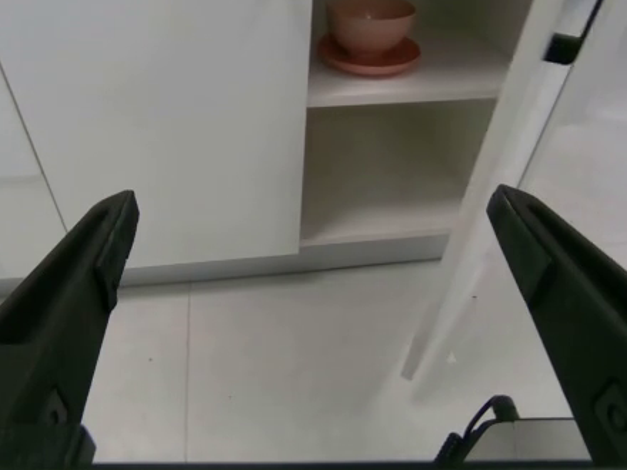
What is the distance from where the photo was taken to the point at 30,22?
52.9 centimetres

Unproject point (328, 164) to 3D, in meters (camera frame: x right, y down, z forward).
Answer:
(0.031, -0.155, 1.033)

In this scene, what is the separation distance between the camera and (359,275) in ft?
3.183

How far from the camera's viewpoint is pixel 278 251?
2.797 ft

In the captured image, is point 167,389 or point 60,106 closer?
point 60,106

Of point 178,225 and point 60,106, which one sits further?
point 178,225

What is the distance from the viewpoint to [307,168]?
3.334 ft

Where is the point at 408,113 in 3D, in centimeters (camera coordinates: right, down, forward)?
(23.1, -30.0, 116.5)

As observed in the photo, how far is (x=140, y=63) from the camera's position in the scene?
0.579 m

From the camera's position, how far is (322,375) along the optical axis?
814mm

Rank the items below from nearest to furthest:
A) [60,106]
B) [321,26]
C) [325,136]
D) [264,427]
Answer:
[60,106] → [264,427] → [321,26] → [325,136]

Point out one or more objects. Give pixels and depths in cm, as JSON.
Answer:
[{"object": "pink plate", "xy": [368, 66], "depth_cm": 74.1}, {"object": "pink bowl", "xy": [369, 22], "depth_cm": 72.1}]

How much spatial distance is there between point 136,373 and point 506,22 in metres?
0.877

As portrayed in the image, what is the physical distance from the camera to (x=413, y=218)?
94.2 cm

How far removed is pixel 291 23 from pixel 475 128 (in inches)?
19.05

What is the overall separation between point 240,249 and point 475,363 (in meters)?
0.466

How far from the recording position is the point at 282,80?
64.5 centimetres

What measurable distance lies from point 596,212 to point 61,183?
1.200m
